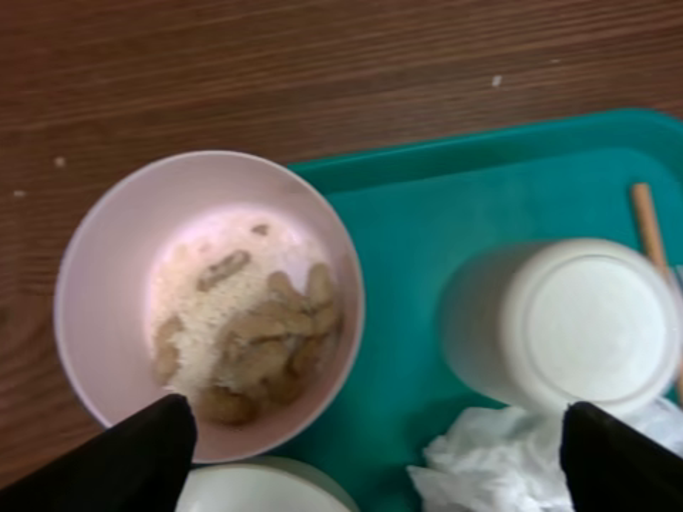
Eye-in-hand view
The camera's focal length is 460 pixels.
Which of these two is further from the camera: the surface at (x=441, y=73), the surface at (x=300, y=182)? The surface at (x=441, y=73).
Which of these two is further from the camera: the surface at (x=143, y=26), the surface at (x=103, y=374)? The surface at (x=143, y=26).
Depth of the surface at (x=490, y=110) from the viewer in cm? Round it. Around 23cm.
distance from camera to the surface at (x=64, y=388) in cm? Round it. Around 24cm.
please estimate depth for the surface at (x=450, y=164)
(Unit: cm) Round it. Around 22cm.
